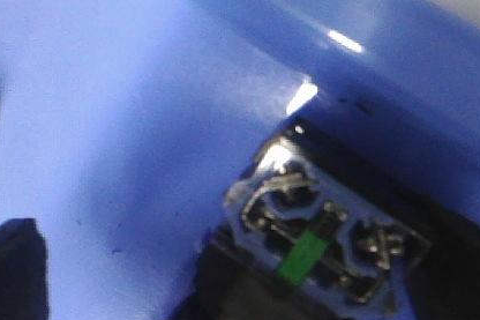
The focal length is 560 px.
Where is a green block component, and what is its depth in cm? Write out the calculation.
Pixel: (310, 246)
Endpoints: (286, 281), (318, 236)
Span in pixels = √((318 - 286)² + (281 - 236)²) = 55 px
Real span ≈ 1.1 cm
Distance from the camera = focal length × real span / span in pixels = 560 × 1.1 / 55 = 11.2 cm
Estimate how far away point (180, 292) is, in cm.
14.5
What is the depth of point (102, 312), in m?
0.152
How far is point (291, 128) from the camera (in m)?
0.108
